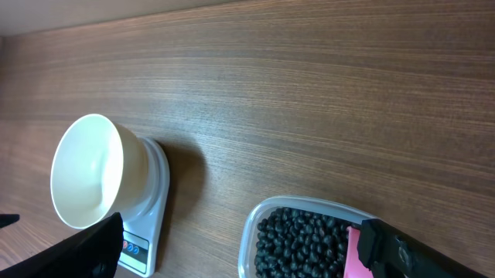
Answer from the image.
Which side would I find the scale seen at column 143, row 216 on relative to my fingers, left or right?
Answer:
left
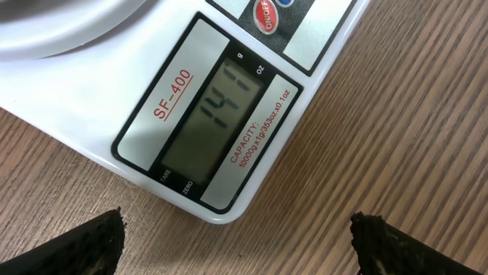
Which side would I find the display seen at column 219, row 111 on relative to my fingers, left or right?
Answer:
left
